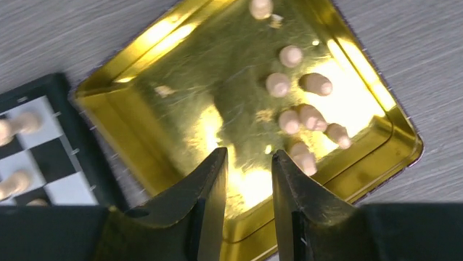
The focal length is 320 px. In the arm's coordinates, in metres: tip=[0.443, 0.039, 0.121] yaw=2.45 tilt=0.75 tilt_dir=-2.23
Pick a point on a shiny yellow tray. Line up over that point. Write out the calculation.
Shiny yellow tray: pixel (189, 77)
Going straight down, the gripper lands at: (253, 124)
Gap right in the image ≈ -0.050 m
Gap up in the image ≈ 0.038 m
Image right, in the arm's axes = (cos(yaw), sin(yaw)) = (cos(2.45), sin(2.45)) = (-0.770, 0.638)
Image up, in the arm's axes = (-sin(yaw), cos(yaw)) = (-0.638, -0.770)
Move = gap right * image right + gap up * image up = -0.050 * (-0.770, 0.638) + 0.038 * (-0.638, -0.770) = (0.014, -0.061) m
Target = tip + move = (0.443, 0.039) + (0.014, -0.061) = (0.457, -0.022) m
Length of the move = sqrt(0.014^2 + (-0.061)^2) = 0.063 m
Lined up before moving (within 0.02 m)? 0.063 >= 0.02, so no
